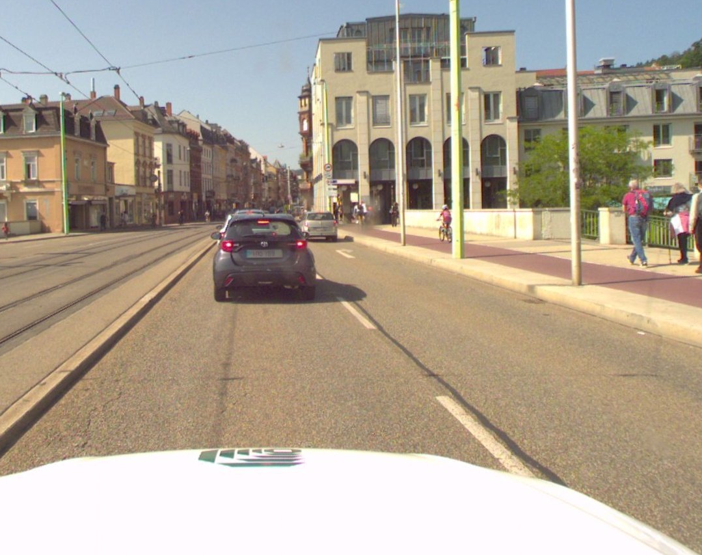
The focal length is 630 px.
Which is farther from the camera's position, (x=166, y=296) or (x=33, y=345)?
(x=166, y=296)

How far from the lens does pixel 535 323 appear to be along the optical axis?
9028mm

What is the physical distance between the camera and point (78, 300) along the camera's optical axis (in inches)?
400

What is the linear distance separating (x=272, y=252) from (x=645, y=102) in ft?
161

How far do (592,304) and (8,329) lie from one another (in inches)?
316

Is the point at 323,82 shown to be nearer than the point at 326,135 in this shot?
Yes

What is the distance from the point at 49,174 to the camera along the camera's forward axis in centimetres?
4803

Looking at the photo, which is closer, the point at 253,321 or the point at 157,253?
the point at 253,321

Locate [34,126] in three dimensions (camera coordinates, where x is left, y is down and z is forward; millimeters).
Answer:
(26154, -12155, 47496)

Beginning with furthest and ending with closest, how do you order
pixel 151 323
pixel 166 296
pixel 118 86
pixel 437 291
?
pixel 118 86, pixel 437 291, pixel 166 296, pixel 151 323

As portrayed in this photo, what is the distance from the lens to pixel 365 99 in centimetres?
4890

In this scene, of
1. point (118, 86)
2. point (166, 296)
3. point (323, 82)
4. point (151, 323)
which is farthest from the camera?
point (118, 86)

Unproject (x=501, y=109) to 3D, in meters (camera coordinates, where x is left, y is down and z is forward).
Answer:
(-11.13, -12.87, 50.31)

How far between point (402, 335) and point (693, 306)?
391cm

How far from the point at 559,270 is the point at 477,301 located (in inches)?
135

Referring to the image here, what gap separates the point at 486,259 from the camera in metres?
16.0

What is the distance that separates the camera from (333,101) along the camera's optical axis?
1916 inches

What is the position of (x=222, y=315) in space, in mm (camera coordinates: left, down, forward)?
(1917, 554, 9091)

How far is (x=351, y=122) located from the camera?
49141 mm

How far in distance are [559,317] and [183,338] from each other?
17.0 feet

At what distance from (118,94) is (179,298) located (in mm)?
68532

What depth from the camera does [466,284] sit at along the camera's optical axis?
43.5 feet

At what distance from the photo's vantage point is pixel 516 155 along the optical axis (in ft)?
166
